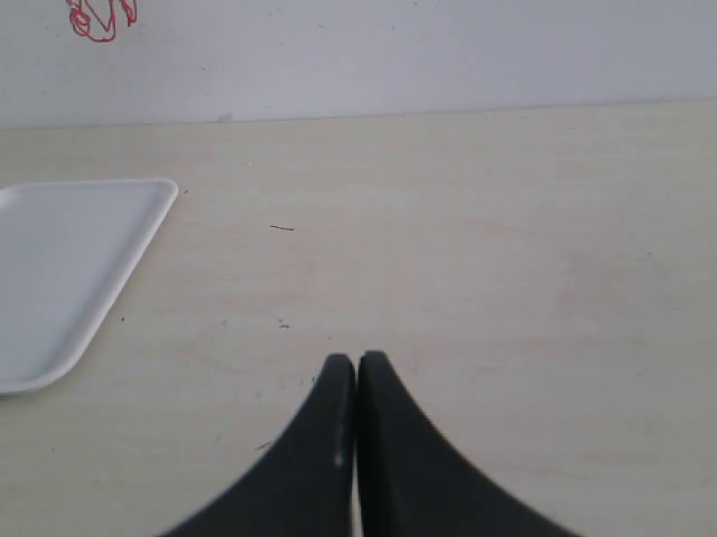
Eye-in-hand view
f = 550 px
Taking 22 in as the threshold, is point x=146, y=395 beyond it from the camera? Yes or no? no
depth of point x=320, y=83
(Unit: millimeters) 655 mm
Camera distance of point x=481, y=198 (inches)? 19.8 in
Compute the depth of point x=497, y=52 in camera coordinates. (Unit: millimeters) 621 mm
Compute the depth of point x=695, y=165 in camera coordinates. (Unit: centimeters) 52.4 cm
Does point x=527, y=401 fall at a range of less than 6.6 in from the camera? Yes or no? no
